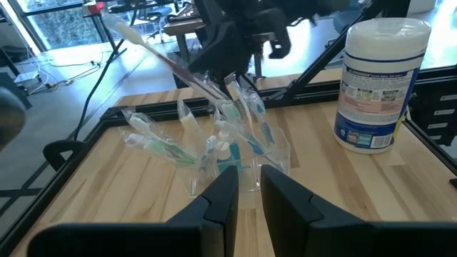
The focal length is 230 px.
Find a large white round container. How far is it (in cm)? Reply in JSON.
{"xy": [386, 40], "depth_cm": 31.0}
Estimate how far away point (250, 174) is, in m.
0.419
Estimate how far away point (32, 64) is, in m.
3.923
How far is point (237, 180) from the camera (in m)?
0.090
